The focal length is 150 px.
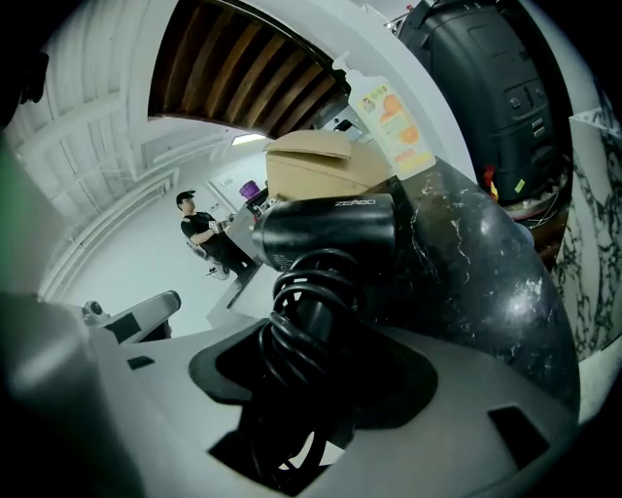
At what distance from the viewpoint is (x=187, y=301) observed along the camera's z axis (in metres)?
1.571

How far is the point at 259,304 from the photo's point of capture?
340 mm

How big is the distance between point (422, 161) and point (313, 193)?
0.341 meters

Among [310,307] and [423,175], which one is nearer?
[310,307]

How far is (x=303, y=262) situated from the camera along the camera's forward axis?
0.102 m

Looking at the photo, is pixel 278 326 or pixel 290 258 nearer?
pixel 278 326

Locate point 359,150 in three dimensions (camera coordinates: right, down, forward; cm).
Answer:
(19.8, -39.4, 51.3)

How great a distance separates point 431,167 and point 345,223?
0.320 m

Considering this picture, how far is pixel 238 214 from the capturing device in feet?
3.194

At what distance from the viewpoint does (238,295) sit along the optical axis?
54.9cm

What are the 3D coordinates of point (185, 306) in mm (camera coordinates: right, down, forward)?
(-1665, 789, 1531)

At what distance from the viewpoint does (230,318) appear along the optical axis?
0.406m

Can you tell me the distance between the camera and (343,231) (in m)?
0.099

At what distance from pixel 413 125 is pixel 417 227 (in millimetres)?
225

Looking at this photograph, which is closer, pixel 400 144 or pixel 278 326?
pixel 278 326

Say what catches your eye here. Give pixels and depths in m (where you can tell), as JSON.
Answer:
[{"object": "black marble sink counter", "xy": [466, 272]}, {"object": "black hair dryer", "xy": [327, 233], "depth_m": 0.102}]

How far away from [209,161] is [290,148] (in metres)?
3.349

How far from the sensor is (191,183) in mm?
2193
